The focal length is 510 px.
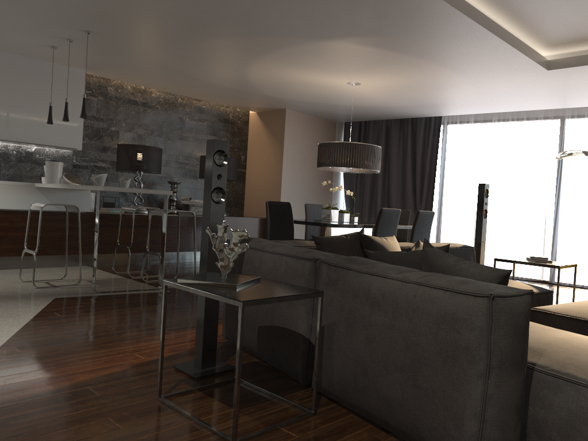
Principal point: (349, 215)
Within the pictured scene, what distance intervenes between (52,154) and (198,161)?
2.16 metres

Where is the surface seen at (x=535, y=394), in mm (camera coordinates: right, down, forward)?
(700, 675, 1903)

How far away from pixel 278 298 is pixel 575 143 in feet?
21.4

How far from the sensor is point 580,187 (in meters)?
7.28

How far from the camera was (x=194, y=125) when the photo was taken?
812cm

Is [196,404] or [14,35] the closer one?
[196,404]

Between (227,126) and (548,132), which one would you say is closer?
(548,132)

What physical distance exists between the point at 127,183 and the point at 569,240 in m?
5.91

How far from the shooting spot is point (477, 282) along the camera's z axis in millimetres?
1917

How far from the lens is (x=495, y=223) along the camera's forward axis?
316 inches

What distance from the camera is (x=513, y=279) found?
5.02m

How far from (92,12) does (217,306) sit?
315 centimetres

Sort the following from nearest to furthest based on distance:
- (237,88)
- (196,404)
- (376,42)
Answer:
(196,404) < (376,42) < (237,88)

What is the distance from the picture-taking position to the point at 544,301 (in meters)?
3.93

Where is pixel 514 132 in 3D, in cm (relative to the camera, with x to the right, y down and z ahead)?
(256, -128, 784)

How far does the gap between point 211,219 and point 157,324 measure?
1409mm

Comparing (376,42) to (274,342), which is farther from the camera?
(376,42)

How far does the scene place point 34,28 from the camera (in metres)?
4.94

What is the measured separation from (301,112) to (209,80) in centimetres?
215

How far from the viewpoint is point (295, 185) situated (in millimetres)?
8569

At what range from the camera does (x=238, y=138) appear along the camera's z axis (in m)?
8.77

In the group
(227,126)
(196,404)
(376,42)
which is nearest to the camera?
(196,404)

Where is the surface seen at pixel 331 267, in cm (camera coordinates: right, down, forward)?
(-9, 25, 247)
